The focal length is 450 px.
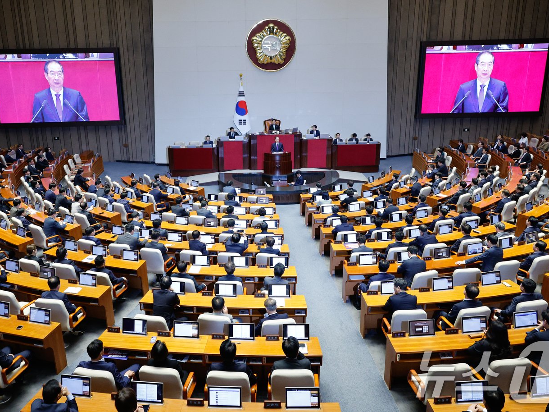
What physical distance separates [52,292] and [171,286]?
160 cm

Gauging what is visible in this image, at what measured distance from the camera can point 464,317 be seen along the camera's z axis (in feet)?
17.6

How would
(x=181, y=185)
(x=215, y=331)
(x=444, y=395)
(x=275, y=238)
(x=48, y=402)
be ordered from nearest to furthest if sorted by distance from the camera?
1. (x=48, y=402)
2. (x=444, y=395)
3. (x=215, y=331)
4. (x=275, y=238)
5. (x=181, y=185)

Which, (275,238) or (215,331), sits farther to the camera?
(275,238)

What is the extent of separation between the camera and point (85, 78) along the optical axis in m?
17.8

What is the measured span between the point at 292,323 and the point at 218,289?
154 centimetres

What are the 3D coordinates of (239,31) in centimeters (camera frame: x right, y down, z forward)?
(-138, -686, 1769)

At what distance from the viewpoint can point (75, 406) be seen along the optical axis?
158 inches

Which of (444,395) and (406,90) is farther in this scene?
(406,90)

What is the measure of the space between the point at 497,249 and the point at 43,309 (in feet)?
21.9

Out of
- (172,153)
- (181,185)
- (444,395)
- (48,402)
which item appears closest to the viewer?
(48,402)

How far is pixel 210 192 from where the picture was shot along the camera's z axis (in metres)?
15.3

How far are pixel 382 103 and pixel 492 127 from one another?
5.26 m

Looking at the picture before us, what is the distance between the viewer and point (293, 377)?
14.5ft

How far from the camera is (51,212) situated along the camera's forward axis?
9874 millimetres

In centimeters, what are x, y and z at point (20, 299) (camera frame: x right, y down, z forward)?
(-408, 151, 724)

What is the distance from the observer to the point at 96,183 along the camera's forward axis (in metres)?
12.7

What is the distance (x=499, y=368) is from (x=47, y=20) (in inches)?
764

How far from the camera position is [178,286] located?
6.70 meters

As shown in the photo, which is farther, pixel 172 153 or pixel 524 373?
pixel 172 153

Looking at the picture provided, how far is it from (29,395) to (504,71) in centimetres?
1934

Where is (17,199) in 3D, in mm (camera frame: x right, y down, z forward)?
(-6125, -156, 10704)

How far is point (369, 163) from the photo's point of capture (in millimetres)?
17510
